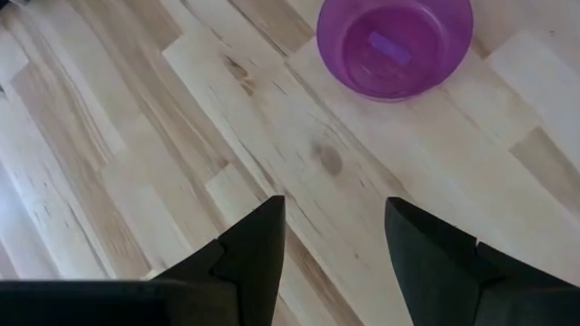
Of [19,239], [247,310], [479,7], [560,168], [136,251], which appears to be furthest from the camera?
[19,239]

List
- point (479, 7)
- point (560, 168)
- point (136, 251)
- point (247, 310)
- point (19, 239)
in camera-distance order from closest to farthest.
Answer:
point (247, 310) < point (560, 168) < point (479, 7) < point (136, 251) < point (19, 239)

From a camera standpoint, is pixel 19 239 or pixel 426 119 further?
pixel 19 239

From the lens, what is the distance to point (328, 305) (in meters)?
0.286

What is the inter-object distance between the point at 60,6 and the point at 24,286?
478 millimetres

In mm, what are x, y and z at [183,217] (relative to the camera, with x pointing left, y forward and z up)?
(102, 330, -53)

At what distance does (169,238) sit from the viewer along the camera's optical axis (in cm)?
33.1

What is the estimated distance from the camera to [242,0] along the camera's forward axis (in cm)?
34.4

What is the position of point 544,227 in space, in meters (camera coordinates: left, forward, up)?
(-0.199, 0.252, -0.050)

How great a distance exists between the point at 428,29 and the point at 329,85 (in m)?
0.100

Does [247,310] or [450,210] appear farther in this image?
[450,210]

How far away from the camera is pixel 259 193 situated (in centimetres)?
31.4

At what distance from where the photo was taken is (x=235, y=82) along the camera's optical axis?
0.335 m

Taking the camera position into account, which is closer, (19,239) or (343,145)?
(343,145)

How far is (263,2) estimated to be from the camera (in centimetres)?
33.8

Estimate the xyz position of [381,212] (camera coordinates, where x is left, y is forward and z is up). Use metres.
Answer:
(-0.078, 0.285, -0.042)

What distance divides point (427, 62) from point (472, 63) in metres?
0.037

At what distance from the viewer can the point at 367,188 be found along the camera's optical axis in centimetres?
29.0

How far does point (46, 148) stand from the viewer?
0.382 m

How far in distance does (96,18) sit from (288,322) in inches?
15.10

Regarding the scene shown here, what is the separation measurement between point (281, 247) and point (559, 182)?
0.862 ft

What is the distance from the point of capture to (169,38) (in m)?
0.360

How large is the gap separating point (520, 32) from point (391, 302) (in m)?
0.251
